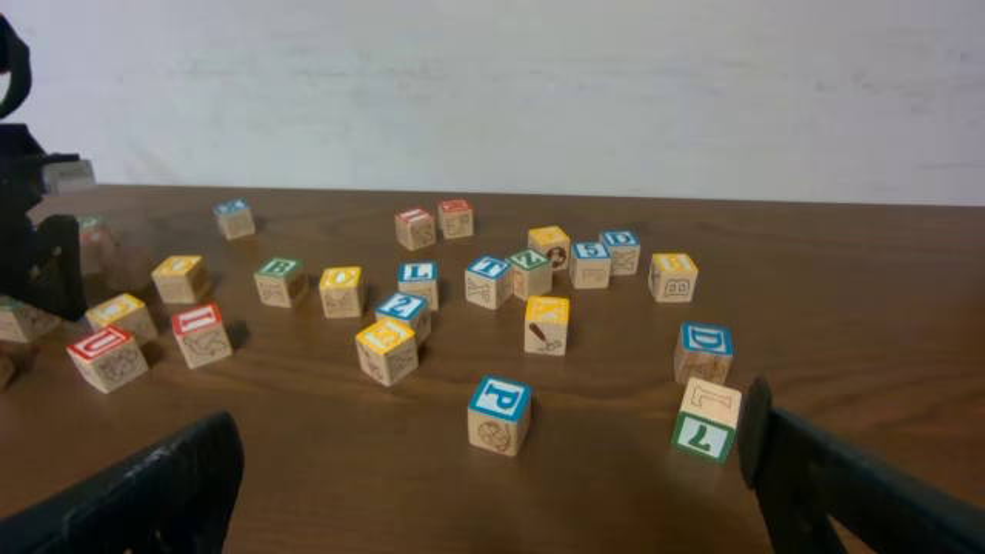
Looking through the camera, how would the baseball-face cube at x=385, y=340 have to move, left/right, up/down and forward/back, to end up at the plain cube at x=196, y=323? Measure in m. -> Left: 0.138 meters, up: 0.009 meters, forward: 0.018 meters.
right or left: where does the block at x=500, y=400 have to go to get to the plain cube at x=196, y=323? -> Left.
